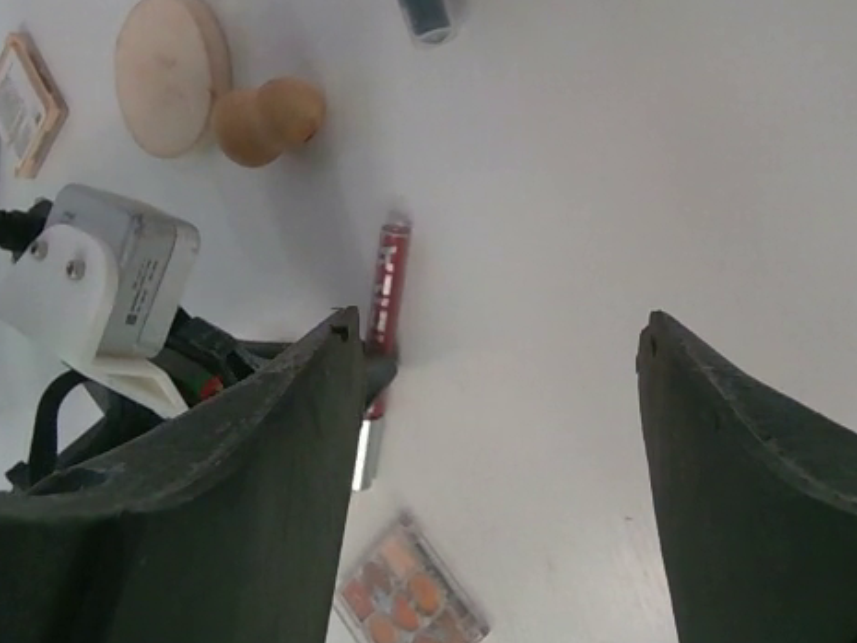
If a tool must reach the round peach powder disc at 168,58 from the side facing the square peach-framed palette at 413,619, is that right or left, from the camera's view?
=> right
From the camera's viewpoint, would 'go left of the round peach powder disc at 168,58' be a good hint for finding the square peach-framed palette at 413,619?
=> no
